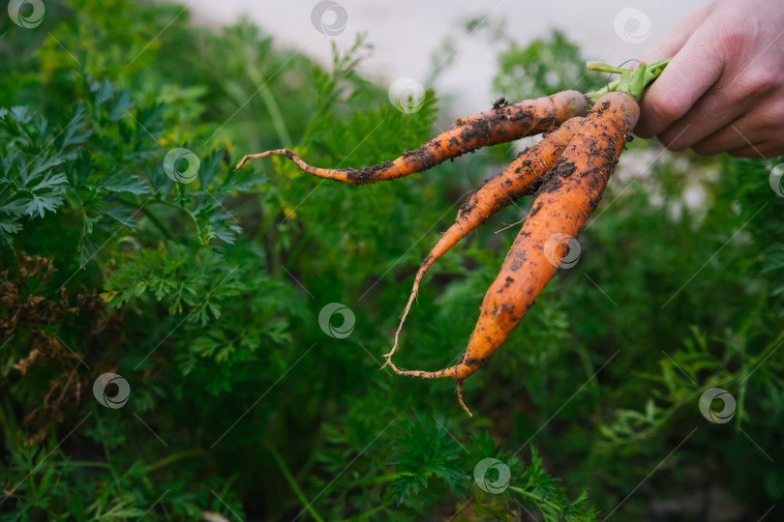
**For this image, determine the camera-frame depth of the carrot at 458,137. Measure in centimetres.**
33.8 centimetres.

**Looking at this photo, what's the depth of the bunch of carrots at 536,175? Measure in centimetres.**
34.2 centimetres.

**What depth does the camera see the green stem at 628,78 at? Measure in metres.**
0.344 metres.

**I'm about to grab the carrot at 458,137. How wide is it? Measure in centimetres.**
1.8 centimetres.

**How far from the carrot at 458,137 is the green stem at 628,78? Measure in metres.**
0.100 metres.

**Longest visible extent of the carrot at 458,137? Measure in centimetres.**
19.4 centimetres.

